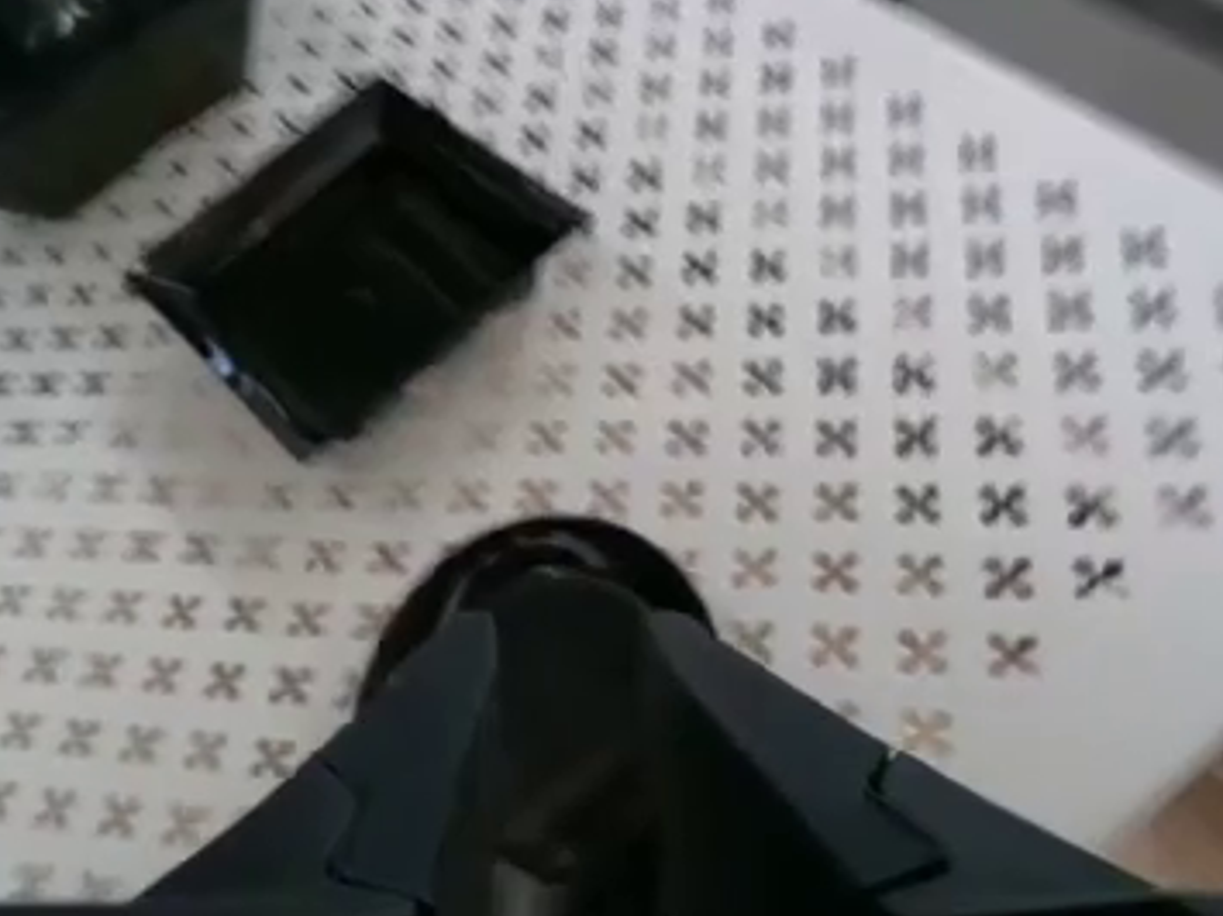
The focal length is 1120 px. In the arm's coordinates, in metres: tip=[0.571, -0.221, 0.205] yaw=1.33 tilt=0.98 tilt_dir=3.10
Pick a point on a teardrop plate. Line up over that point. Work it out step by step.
Teardrop plate: pixel (542, 607)
Going straight down, the gripper lands at: (636, 755)
Offset right in the picture ~ -0.012 m
Offset up in the picture ~ 0.023 m
Picture right, in the arm's axes = (cos(yaw), sin(yaw)) = (cos(1.33), sin(1.33)) = (0.238, 0.971)
Picture up, in the arm's axes = (-sin(yaw), cos(yaw)) = (-0.971, 0.238)
Move = offset right * picture right + offset up * picture up = -0.012 * (0.238, 0.971) + 0.023 * (-0.971, 0.238) = (-0.025, -0.006) m
Goal = tip + move = (0.571, -0.221) + (-0.025, -0.006) = (0.546, -0.227) m
Distance to move = sqrt((-0.025)**2 + (-0.006)**2) = 0.026 m
Lined up before moving (within 0.02 m)? 0.026 >= 0.02, so no
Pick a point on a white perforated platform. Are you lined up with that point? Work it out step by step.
White perforated platform: pixel (1042, 387)
Going straight down, the gripper lands at: (636, 755)
Offset right in the picture ~ 0.061 m
Offset up in the picture ~ 0.057 m
Picture right, in the arm's axes = (cos(yaw), sin(yaw)) = (cos(1.33), sin(1.33)) = (0.238, 0.971)
Picture up, in the arm's axes = (-sin(yaw), cos(yaw)) = (-0.971, 0.238)
Move = offset right * picture right + offset up * picture up = 0.061 * (0.238, 0.971) + 0.057 * (-0.971, 0.238) = (-0.041, 0.073) m
Goal = tip + move = (0.571, -0.221) + (-0.041, 0.073) = (0.530, -0.148) m
Distance to move = sqrt((-0.041)**2 + 0.073**2) = 0.084 m
Lined up (within 0.02 m)? 0.084 >= 0.02, so no
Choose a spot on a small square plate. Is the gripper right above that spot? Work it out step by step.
Small square plate: pixel (360, 256)
Going straight down, the gripper lands at: (636, 755)
Offset right in the picture ~ -0.044 m
Offset up in the picture ~ 0.098 m
Picture right, in the arm's axes = (cos(yaw), sin(yaw)) = (cos(1.33), sin(1.33)) = (0.238, 0.971)
Picture up, in the arm's axes = (-sin(yaw), cos(yaw)) = (-0.971, 0.238)
Move = offset right * picture right + offset up * picture up = -0.044 * (0.238, 0.971) + 0.098 * (-0.971, 0.238) = (-0.106, -0.019) m
Goal = tip + move = (0.571, -0.221) + (-0.106, -0.019) = (0.465, -0.240) m
Distance to move = sqrt((-0.106)**2 + (-0.019)**2) = 0.108 m
Lined up (within 0.02 m)? 0.108 >= 0.02, so no
